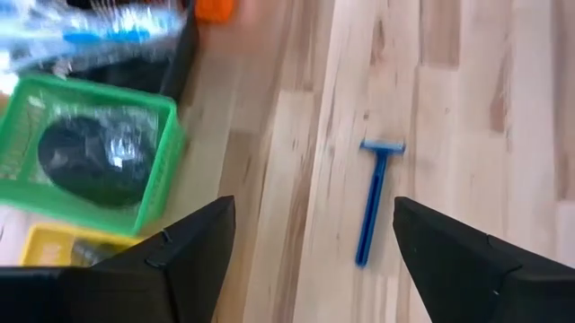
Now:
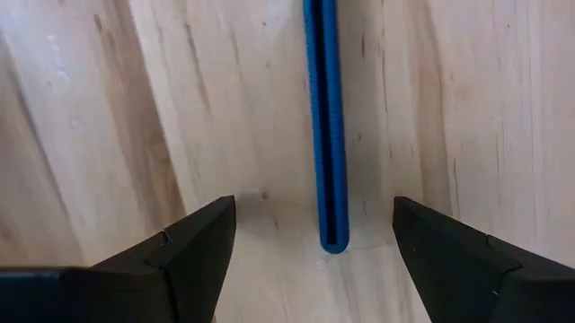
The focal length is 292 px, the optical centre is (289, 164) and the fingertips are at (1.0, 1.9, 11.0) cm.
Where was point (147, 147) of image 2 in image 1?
[299, 208]
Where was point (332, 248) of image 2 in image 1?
[359, 264]
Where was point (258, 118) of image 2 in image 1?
[345, 200]
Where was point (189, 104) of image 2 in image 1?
[321, 196]
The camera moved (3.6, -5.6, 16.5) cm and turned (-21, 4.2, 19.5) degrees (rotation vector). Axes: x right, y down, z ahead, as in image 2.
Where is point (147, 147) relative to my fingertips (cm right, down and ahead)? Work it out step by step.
Same point in image 1: (299, 208)
Lens distortion: small
Corrected for the turn = (299, 208) rotated by (21, -4.2, -19.5) degrees = (274, 99)
Disparity in x = 274 - 147 = 127 px
Pixels from centre = 274 - 289 = -15 px
Depth = (focal length × move right - pixels from centre × move ahead) / disparity = (292 × 3.6 - (-15) × 16.5) / 127 = (1051.2 - (-247.5)) / 127 = 1298.7 / 127 = 10.2 cm
Right of the camera = (x - centre x) × depth / focal length = (147 - 289) × 10.2 / 292 = -5.0 cm
Down from the camera = (y - centre y) × depth / focal length = (147 - 164) × 10.2 / 292 = -0.6 cm
From the fingertips = (right, down, depth) - fingertips = (-5.0, -0.6, 10.2) - (1.0, 1.9, 11.0) = (-6.0, -2.5, -0.8) cm
Would closing now pinch that exact spot? no
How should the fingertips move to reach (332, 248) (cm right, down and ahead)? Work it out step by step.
Same point in image 1: (359, 264)
Lens distortion: small
Corrected for the turn = (359, 264) rotated by (21, -4.2, -19.5) degrees = (345, 131)
Disparity in y = 131 - 248 = -117 px
Pixels from centre = 131 - 164 = -33 px
Depth = (focal length × move down - pixels from centre × move ahead) / disparity = (292 × (-5.6) - (-33) × 16.5) / (-117) = (-1635.2 - (-544.5)) / (-117) = -1090.7 / (-117) = 9.3 cm
Right of the camera = (x - centre x) × depth / focal length = (332 - 289) × 9.3 / 292 = 1.4 cm
Down from the camera = (y - centre y) × depth / focal length = (248 - 164) × 9.3 / 292 = 2.7 cm
From the fingertips = (right, down, depth) - fingertips = (1.4, 2.7, 9.3) - (1.0, 1.9, 11.0) = (0.4, 0.8, -1.7) cm
Would closing now pinch that exact spot? yes
